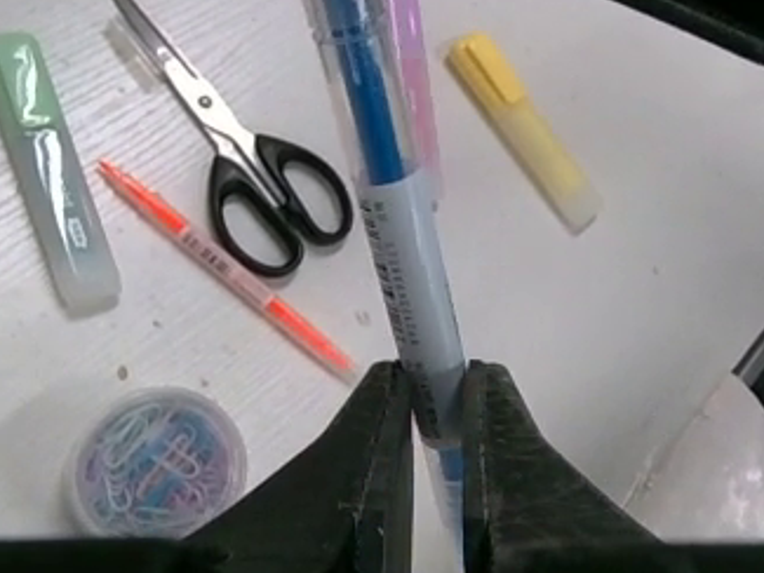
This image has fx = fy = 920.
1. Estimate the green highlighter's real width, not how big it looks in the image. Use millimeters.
Side to side, the width of the green highlighter is about 23 mm.
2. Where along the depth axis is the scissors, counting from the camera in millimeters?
The z-distance from the camera to the scissors is 417 mm.
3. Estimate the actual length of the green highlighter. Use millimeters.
The overall length of the green highlighter works out to 121 mm.
